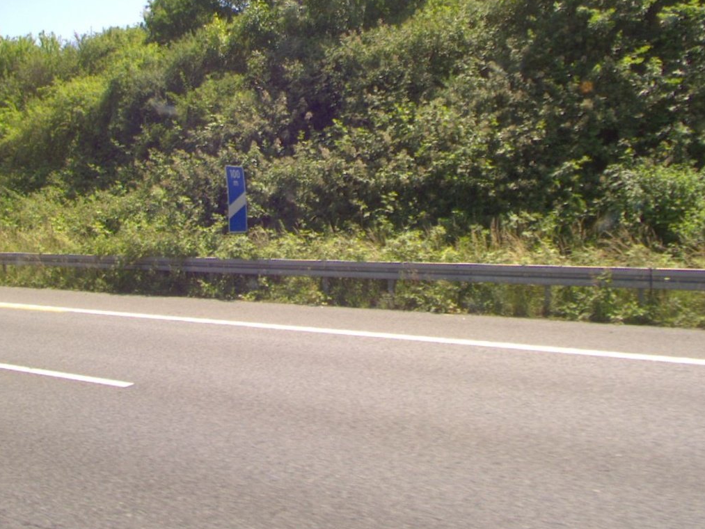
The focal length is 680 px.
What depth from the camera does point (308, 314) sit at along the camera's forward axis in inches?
457

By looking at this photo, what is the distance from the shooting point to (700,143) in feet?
48.5

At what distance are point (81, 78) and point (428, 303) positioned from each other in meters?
20.2

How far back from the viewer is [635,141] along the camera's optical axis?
1549 cm

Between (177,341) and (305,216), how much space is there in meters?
8.62

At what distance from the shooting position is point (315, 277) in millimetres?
13640

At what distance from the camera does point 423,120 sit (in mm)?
16718

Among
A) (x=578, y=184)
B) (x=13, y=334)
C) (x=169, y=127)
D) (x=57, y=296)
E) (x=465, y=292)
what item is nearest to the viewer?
(x=13, y=334)

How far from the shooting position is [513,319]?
1147cm

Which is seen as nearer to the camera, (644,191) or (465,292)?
(465,292)

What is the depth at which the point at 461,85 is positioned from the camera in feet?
58.1

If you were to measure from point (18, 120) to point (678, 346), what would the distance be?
83.2 ft

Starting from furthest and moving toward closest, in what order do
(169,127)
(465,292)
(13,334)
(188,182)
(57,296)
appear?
(169,127)
(188,182)
(57,296)
(465,292)
(13,334)

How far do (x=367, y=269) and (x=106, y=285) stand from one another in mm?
6206

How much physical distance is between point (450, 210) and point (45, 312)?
877cm

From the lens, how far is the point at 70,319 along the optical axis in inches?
410

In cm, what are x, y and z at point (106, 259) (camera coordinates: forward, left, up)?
(1549, 580, 8)

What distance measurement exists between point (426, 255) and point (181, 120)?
34.6 ft

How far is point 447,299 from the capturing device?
40.6ft

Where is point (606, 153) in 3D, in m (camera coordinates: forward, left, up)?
(15.65, -5.31, 2.31)

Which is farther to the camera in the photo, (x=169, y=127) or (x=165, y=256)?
(x=169, y=127)

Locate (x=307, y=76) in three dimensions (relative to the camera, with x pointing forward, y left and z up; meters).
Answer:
(19.91, 1.33, 5.33)

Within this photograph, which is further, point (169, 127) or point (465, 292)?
point (169, 127)
